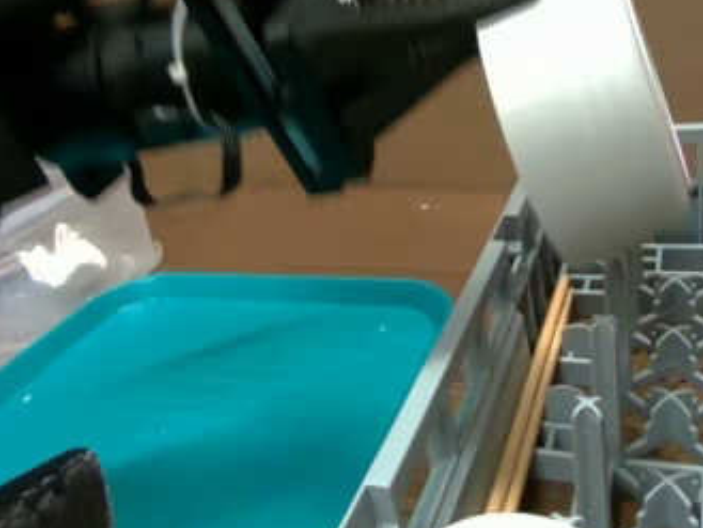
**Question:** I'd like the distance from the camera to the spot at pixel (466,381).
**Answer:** 0.297 m.

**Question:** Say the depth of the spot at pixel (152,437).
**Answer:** 0.427 m.

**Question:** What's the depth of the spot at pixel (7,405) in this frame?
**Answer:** 0.491 m.

